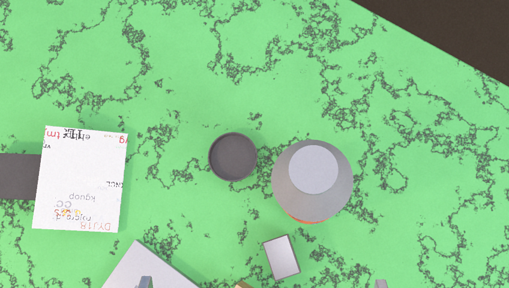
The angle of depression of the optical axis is 78°.
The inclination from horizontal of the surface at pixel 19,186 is 0°.
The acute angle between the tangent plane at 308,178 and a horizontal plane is 0°.
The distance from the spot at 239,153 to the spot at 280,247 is 104 millimetres.
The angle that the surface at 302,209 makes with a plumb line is 24°.
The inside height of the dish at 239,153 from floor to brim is 7 millimetres.
